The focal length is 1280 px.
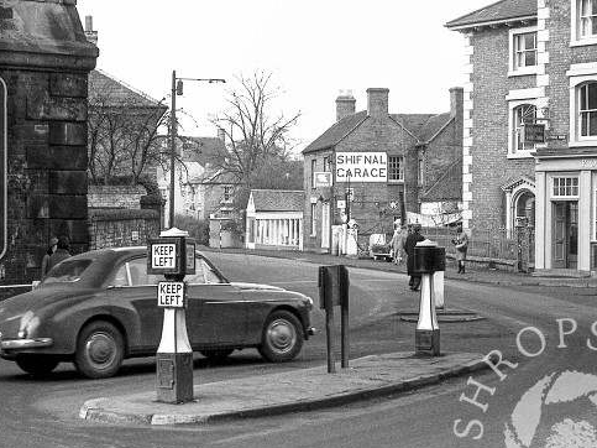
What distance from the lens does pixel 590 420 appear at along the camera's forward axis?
35.0ft

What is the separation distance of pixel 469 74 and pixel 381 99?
72.4 ft

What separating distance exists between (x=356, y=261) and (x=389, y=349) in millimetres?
37217

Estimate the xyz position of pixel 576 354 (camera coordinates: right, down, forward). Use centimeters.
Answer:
(363, 171, 1693)

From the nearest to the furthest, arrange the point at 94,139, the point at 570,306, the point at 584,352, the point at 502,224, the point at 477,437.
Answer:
the point at 477,437 → the point at 584,352 → the point at 570,306 → the point at 94,139 → the point at 502,224

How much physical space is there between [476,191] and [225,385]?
39.1 m

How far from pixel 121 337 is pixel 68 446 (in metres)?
5.30

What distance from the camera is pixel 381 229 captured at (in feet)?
226

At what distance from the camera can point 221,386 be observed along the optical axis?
520 inches

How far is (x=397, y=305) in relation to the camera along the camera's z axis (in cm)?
2810

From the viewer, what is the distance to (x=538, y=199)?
148ft

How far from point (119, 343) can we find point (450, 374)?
3.89 meters

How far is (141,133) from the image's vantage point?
42.3m

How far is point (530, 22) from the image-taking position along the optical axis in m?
49.5

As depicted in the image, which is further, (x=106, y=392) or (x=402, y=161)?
(x=402, y=161)

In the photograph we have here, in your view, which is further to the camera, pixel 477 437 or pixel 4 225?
pixel 4 225

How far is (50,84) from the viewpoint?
23.6 m

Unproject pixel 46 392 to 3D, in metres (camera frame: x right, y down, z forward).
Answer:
(-2.69, 1.80, 13.48)

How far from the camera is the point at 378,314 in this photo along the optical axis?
2564cm

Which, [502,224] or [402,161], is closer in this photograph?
[502,224]

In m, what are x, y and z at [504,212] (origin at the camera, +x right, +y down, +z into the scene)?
(7.99, -0.45, 50.21)

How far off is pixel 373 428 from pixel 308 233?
68743 mm

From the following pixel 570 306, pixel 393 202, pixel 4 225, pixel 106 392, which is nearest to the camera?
pixel 106 392
